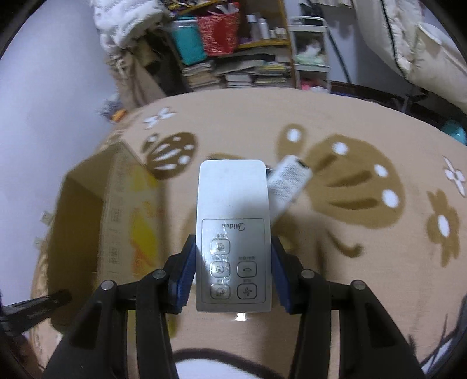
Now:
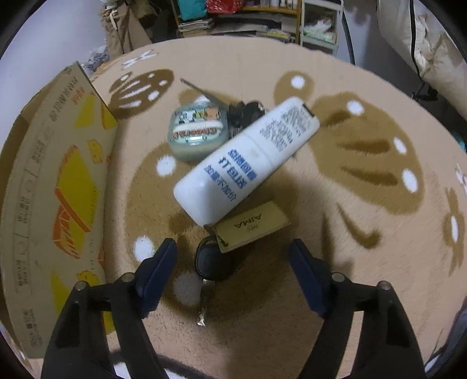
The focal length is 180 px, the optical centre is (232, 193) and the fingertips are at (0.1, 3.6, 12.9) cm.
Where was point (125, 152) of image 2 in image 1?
[173, 208]
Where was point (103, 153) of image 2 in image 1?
[154, 209]
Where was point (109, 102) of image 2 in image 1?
[145, 163]
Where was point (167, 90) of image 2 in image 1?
[195, 155]
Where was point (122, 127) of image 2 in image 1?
[164, 186]
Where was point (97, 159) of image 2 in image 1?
[152, 214]
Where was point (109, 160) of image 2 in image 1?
[160, 214]
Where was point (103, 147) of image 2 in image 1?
[154, 204]
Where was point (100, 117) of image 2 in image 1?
[147, 182]
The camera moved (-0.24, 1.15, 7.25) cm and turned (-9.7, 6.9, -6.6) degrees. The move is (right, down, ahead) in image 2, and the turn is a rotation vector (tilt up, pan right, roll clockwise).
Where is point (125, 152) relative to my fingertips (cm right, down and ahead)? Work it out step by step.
Match in image 1: (173, 208)
Lens distortion: too large to triangulate
Depth by eye ≈ 16.1 cm
Right of the camera ≈ -11.2 cm
Down from the camera ≈ -4.3 cm
Offset = (right, down, depth) − fingertips = (-11.2, -4.3, 16.1) − (0.1, 3.6, 12.9) = (-11.3, -7.9, 3.2) cm
Would the fingertips close on that exact spot? no
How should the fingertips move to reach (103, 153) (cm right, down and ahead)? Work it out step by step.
Match in image 1: (154, 209)
Lens distortion: too large to triangulate
Depth by eye ≈ 14.7 cm
Right of the camera ≈ -13.3 cm
Down from the camera ≈ -4.1 cm
Offset = (right, down, depth) − fingertips = (-13.3, -4.1, 14.7) − (0.1, 3.6, 12.9) = (-13.4, -7.7, 1.8) cm
Would the fingertips close on that exact spot? no
